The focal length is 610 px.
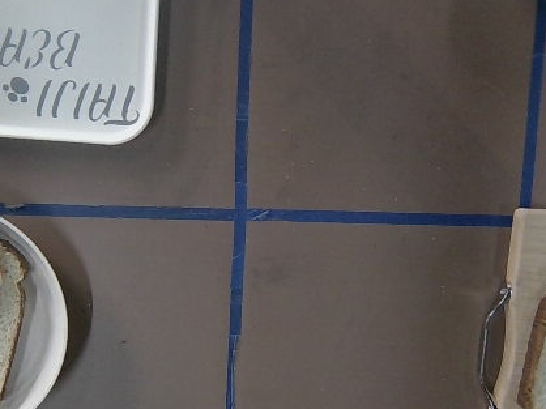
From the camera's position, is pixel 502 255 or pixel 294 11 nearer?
pixel 294 11

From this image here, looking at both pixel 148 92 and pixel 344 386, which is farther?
pixel 344 386

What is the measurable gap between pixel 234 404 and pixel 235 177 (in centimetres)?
19.2

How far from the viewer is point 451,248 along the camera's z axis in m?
0.51

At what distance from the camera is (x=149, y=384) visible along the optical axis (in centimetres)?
49.9

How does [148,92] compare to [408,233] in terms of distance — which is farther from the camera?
[408,233]

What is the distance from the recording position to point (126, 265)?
490 millimetres

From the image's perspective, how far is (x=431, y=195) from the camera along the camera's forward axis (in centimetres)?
50.6

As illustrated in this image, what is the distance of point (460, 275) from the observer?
51.4cm

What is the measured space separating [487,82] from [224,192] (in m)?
0.23

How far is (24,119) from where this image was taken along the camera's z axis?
47.2 cm

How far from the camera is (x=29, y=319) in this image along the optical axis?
477mm

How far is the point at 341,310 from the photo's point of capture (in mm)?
507

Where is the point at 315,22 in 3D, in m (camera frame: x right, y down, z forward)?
(0.033, -0.142, 0.486)

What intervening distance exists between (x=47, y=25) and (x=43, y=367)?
27.0cm

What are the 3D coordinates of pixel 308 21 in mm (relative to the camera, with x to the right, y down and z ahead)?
(28, -143, 485)

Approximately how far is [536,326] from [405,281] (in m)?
0.11

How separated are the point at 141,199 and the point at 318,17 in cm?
20.0

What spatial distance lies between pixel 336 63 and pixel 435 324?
23.2 cm

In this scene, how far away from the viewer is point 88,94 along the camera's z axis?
47.5 centimetres

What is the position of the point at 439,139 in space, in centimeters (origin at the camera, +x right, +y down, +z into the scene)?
(13.4, -5.3, 50.2)
